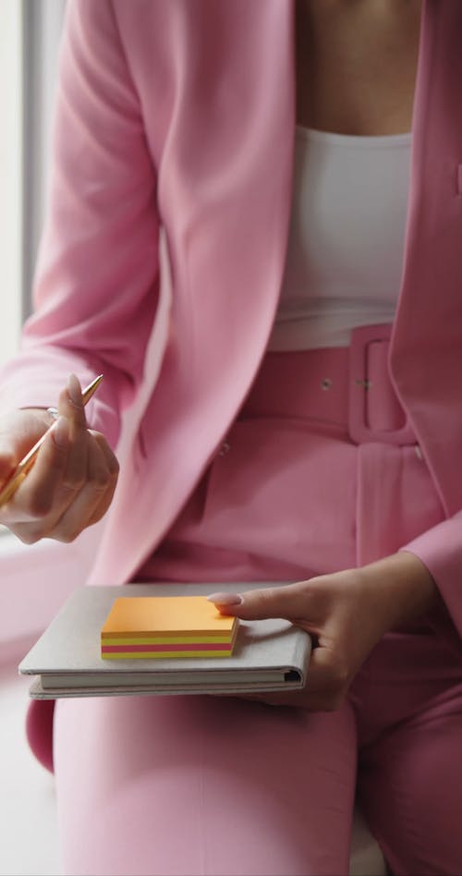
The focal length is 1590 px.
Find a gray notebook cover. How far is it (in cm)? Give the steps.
Position in the image: (196, 675)
Opposite edges: (30, 652), (307, 655)
Apparent size = √((307 − 30)² + (655 − 652)²) = 277 px
Physical size ≈ 16.1 cm
Depth = focal length × physical size ÷ apparent size = 1590 × 16.1 ÷ 277 = 92.4 cm
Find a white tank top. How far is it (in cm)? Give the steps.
Position in the image: (342, 237)
Opposite edges: (320, 346), (364, 137)
Apparent size = √((364 − 320)² + (346 − 137)²) = 214 px
Physical size ≈ 15.1 cm
Depth = focal length × physical size ÷ apparent size = 1590 × 15.1 ÷ 214 = 112.2 cm
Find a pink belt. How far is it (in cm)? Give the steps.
Position in the image: (335, 388)
Opposite edges: (256, 381), (396, 395)
Apparent size = √((396 − 256)² + (395 − 381)²) = 141 px
Physical size ≈ 10.1 cm
Depth = focal length × physical size ÷ apparent size = 1590 × 10.1 ÷ 141 = 113.9 cm
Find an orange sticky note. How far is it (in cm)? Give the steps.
Position in the image: (166, 628)
Opposite edges: (102, 628), (237, 628)
Apparent size = 237 − 102 = 135 px
Physical size ≈ 7.9 cm
Depth = focal length × physical size ÷ apparent size = 1590 × 7.9 ÷ 135 = 93.0 cm
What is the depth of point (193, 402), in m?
1.16
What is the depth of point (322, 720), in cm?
104.5
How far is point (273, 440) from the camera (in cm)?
113.8
